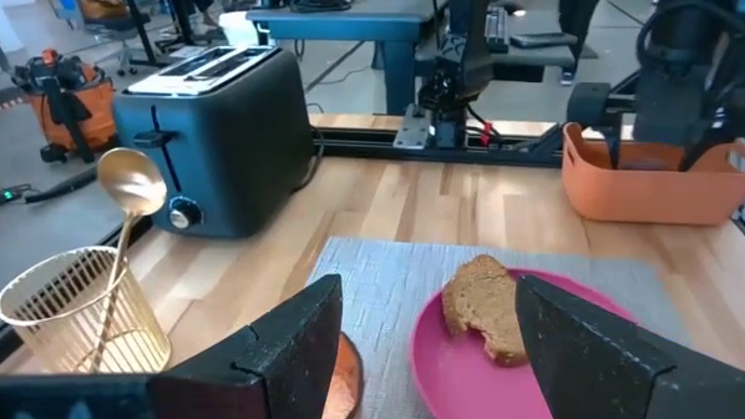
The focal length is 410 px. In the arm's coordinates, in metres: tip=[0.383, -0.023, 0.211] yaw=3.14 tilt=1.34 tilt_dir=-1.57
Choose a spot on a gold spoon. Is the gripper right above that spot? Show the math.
Gold spoon: at (128, 186)
Where the gripper would land: below the image
Gap right in the image ≈ -0.200 m
Gap up in the image ≈ 0.173 m
Image right, in the arm's axes = (cos(yaw), sin(yaw)) = (cos(3.14), sin(3.14)) = (-1.000, 0.002)
Image up, in the arm's axes = (-sin(yaw), cos(yaw)) = (-0.002, -1.000)
Move = gap right × image right + gap up × image up = -0.200 × (-1.000, 0.002) + 0.173 × (-0.002, -1.000) = (0.200, -0.173) m
Target = tip + move = (0.383, -0.023) + (0.200, -0.173) = (0.583, -0.196) m
Distance to move = √(0.200² + (-0.173)²) = 0.264 m
Lined up (within 0.02 m)? 0.264 ≥ 0.02, so no
